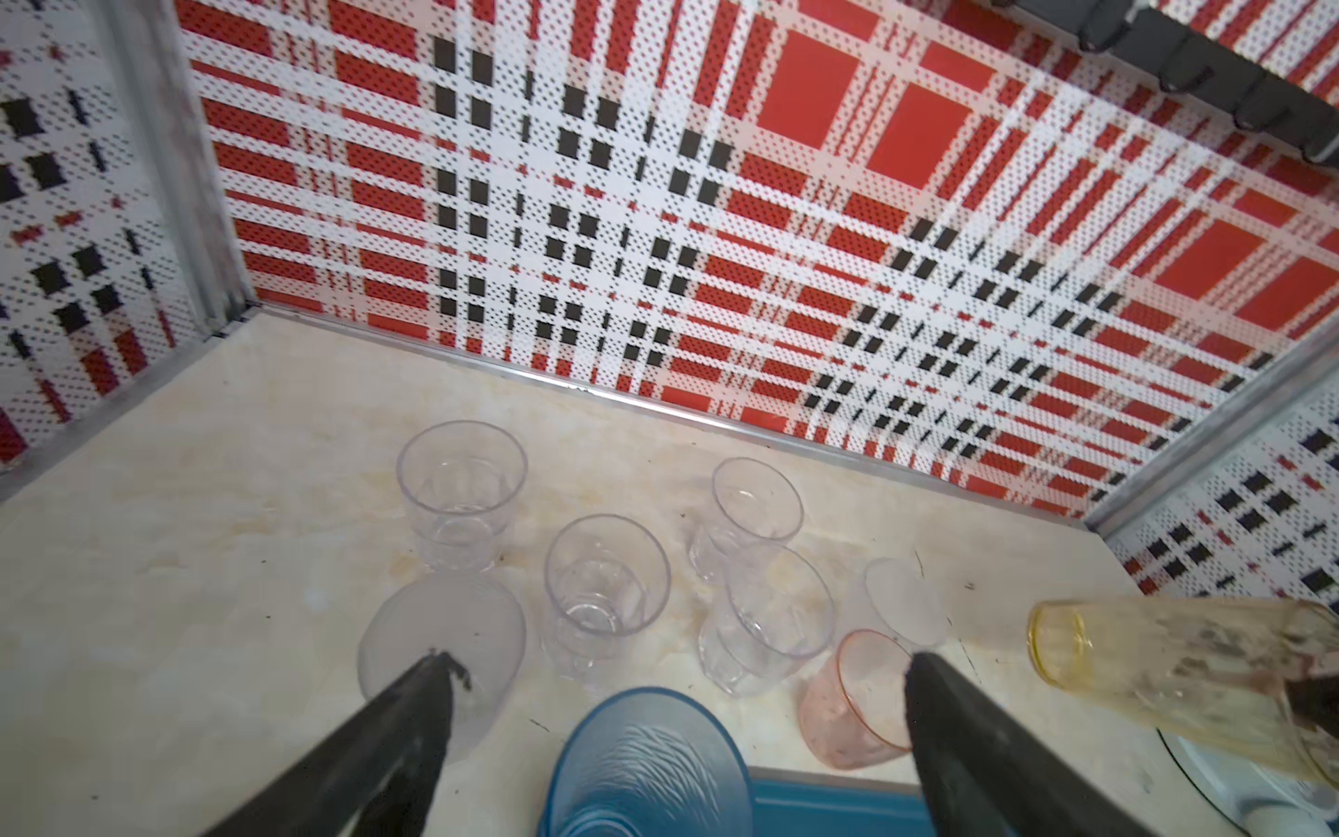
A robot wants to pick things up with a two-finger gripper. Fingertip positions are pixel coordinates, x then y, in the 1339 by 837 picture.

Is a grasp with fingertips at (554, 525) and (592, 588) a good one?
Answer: Yes

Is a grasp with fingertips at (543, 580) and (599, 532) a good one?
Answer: No

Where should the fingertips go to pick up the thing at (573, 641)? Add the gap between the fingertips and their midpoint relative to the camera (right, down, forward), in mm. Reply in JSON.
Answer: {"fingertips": [[504, 583], [584, 604]], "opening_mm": 55, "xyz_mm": [-88, 113, 315]}

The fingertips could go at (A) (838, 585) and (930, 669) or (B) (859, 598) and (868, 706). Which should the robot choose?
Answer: A

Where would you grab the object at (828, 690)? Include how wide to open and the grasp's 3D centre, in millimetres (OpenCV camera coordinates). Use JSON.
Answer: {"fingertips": [[828, 597], [903, 704]], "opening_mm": 85, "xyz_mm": [148, 174, 374]}

